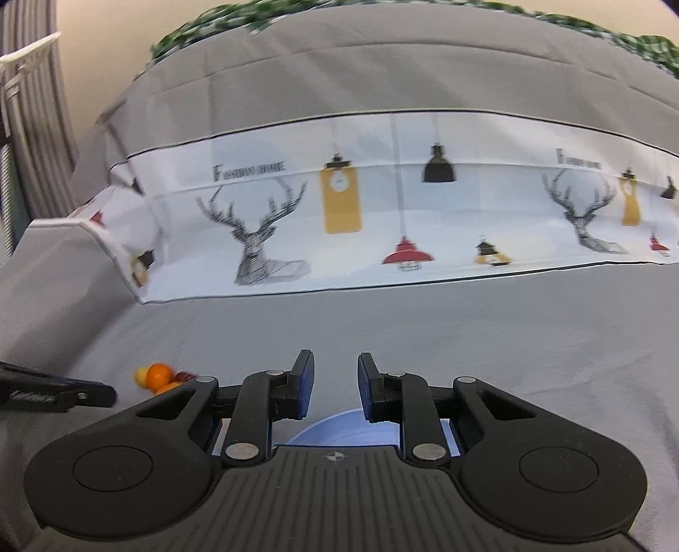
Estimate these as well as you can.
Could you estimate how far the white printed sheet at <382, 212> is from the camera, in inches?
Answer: 20.5
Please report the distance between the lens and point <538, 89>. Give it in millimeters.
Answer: 401
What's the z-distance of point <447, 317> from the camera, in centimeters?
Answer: 38.3
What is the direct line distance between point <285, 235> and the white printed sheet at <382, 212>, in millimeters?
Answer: 170
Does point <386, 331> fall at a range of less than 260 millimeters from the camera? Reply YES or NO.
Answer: NO.
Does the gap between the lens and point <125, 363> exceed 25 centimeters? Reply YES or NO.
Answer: YES.
